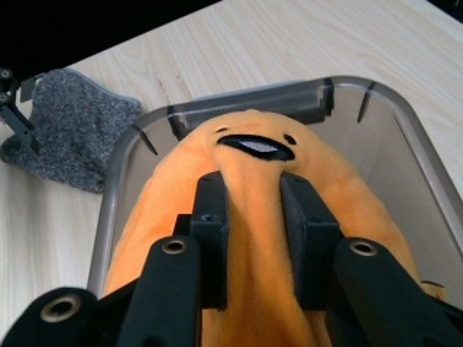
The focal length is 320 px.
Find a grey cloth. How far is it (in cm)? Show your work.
Position in the image: (83, 116)
Opposite edges: (46, 178), (94, 83)
Size in pixels = √((94 − 46)² + (178 − 83)²) = 106 px
Physical size ≈ 12.4 cm
Distance from the camera = focal length × physical size / size in pixels = 320 × 12.4 / 106 = 37.4 cm
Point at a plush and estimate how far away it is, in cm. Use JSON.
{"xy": [261, 320], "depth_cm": 8.2}
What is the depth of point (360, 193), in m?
0.119
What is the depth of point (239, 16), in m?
0.439
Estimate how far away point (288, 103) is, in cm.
18.7
